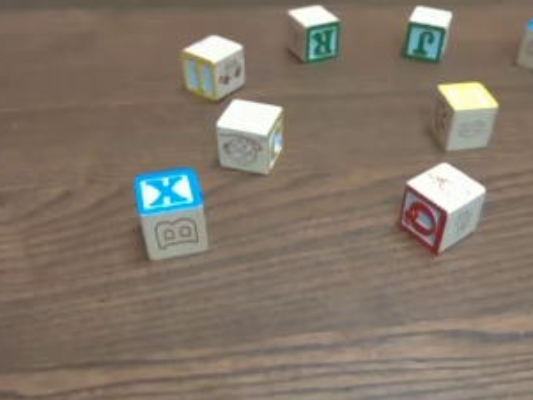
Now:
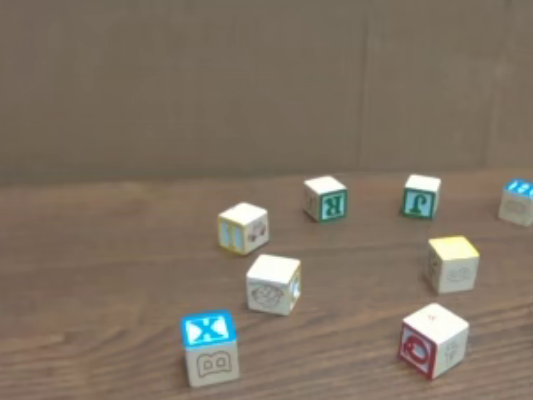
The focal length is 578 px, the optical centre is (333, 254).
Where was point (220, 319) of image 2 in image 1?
[183, 179]
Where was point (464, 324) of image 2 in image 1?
[480, 190]
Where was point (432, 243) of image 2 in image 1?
[443, 90]
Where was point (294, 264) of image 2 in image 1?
[275, 113]
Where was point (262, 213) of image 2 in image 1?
[237, 49]
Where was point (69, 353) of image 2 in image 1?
[2, 217]
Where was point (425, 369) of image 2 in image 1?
[431, 241]
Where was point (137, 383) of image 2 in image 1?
[85, 254]
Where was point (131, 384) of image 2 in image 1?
[78, 256]
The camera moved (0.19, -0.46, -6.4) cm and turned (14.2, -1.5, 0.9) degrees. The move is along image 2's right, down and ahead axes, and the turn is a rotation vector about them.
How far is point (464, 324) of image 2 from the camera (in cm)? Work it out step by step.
Same point in image 1: (480, 190)
Lens distortion: small
Without the rotation = (480, 190) rotated by (-14.2, 1.5, -0.9) degrees = (497, 332)
Shift in x = 497 - 464 = 33 px
Pixels from centre = 497 - 333 = 164 px
Depth = (focal length * move right - pixels from centre * move ahead) / shift = (578 * 0.19 - 164 * (-6.4)) / 33 = (109.82 - (-1049.6)) / 33 = 1159.42 / 33 = 35.1 cm
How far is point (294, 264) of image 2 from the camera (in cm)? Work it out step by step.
Same point in image 1: (275, 113)
Lens distortion: small
Without the rotation = (275, 113) rotated by (-14.2, 1.5, -0.9) degrees = (291, 260)
Shift in y = 260 - 264 = -4 px, too small to triangulate
Depth: about 40.3 cm
